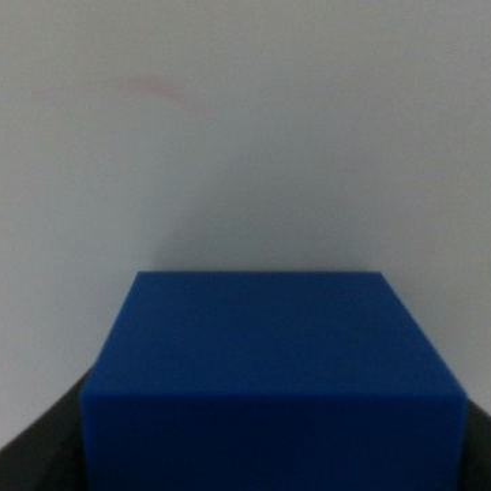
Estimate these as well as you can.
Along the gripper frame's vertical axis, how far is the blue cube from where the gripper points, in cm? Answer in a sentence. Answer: In the gripper frame, the vertical correction needed to align with the blue cube is 2.4cm up.
